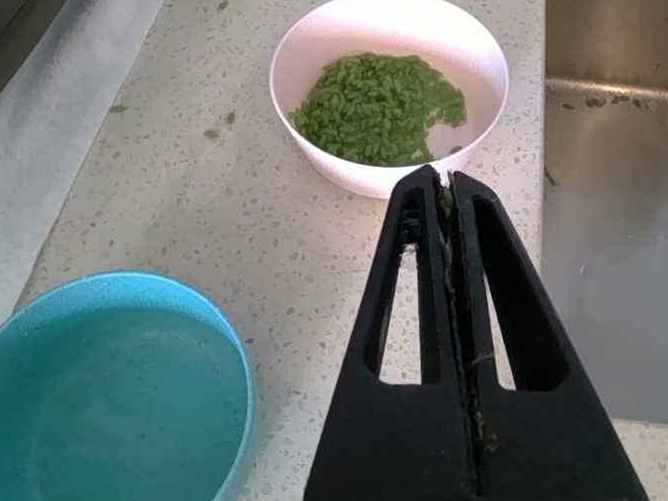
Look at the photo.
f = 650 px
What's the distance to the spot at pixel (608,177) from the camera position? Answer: 47.9 cm
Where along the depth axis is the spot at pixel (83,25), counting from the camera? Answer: 37.3 cm
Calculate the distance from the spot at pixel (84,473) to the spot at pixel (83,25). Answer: 24.4 cm
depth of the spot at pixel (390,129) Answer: 32.8 cm
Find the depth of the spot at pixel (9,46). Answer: 26.6 cm
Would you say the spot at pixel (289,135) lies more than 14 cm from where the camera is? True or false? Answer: true
